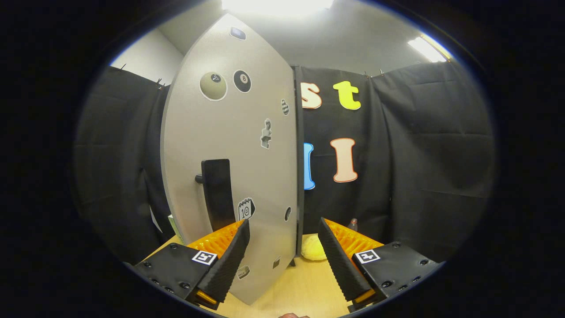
depth to pixel (308,141) ... 82.5 centimetres
the soft yellow shoe at (314,252) z-depth ... 54.7 centimetres
pixel (398,160) z distance from camera ... 68.1 centimetres
Distance (the soft yellow shoe at (314,252), pixel (358,172)) ... 59.3 centimetres
measured depth of pixel (372,146) ... 79.8 centimetres
